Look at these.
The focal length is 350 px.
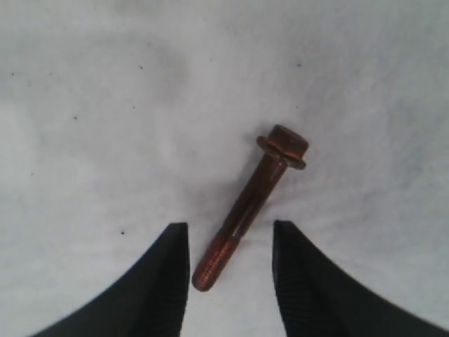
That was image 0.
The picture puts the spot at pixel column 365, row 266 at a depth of 14.7cm.
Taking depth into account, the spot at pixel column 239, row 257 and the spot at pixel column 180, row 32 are 9.9cm apart.
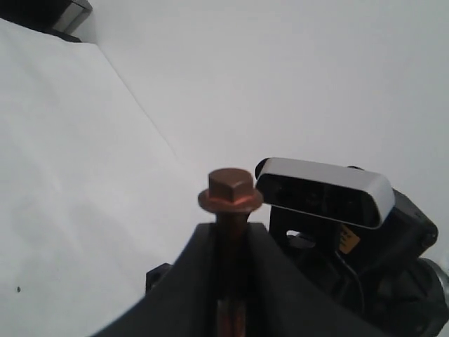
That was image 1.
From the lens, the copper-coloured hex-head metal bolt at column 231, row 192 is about 9.9cm away.
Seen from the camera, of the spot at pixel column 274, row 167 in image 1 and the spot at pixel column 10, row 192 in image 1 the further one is the spot at pixel column 10, row 192 in image 1.
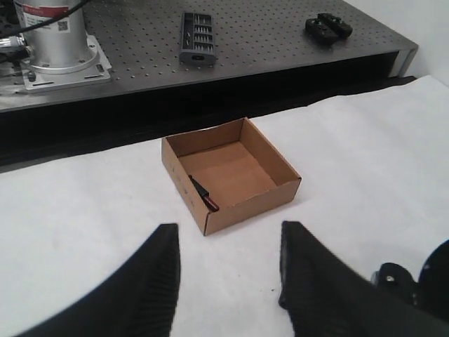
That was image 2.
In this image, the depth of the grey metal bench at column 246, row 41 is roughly 73.9cm.
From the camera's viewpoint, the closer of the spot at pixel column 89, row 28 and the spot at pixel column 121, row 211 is the spot at pixel column 121, row 211.
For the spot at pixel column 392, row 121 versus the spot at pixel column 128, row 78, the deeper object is the spot at pixel column 392, row 121.
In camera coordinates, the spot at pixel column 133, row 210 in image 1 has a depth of 48.4cm.
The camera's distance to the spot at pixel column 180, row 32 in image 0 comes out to 14.0cm.
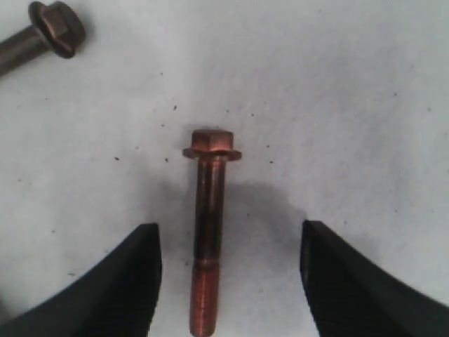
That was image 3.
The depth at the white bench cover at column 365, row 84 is 13.3cm.
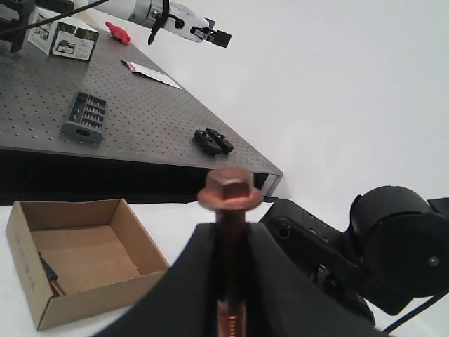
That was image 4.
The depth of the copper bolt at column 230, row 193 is 9.4cm.
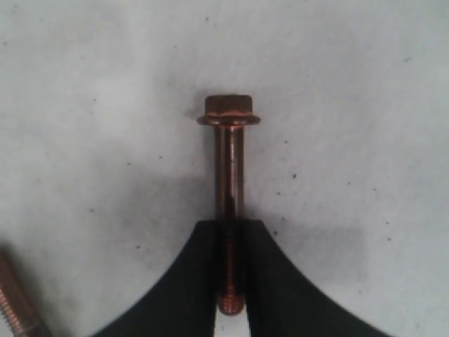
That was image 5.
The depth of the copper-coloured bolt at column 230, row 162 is 11.0cm.
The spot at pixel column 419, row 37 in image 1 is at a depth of 61.5cm.
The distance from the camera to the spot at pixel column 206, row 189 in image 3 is 12.3cm.
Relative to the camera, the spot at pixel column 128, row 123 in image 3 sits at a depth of 13.7cm.
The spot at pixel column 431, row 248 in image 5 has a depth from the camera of 13.3cm.
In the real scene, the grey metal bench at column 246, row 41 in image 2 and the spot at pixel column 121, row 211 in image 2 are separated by 45.9cm, point to point.
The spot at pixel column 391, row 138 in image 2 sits 64.9cm from the camera.
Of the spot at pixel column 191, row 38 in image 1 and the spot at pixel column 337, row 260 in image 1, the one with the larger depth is the spot at pixel column 191, row 38 in image 1.
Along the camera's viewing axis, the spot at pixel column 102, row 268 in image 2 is 40.0cm out.
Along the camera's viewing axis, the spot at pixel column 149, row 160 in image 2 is 52.9cm out.
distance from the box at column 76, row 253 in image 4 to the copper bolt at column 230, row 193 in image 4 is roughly 42.6cm
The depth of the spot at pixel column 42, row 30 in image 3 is 11.6cm.
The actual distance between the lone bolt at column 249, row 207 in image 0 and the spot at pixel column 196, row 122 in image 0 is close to 4.2cm.
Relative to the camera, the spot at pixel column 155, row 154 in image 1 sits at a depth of 66.5cm.
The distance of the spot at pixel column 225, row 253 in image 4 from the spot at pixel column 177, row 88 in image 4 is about 121.5cm.
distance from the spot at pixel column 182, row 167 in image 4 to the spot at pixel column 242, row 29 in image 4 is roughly 61.2cm
